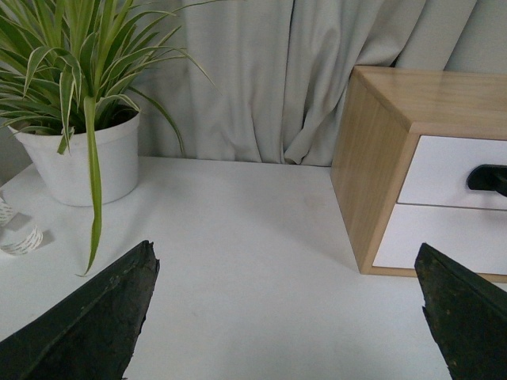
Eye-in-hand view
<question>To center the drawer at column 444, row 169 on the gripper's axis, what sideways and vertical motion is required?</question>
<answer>0.195 m right, 0.075 m down</answer>
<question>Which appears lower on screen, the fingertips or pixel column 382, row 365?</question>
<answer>pixel column 382, row 365</answer>
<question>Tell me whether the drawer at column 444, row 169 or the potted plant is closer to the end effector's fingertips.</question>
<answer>the drawer</answer>
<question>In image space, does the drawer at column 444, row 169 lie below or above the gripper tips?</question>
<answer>above</answer>
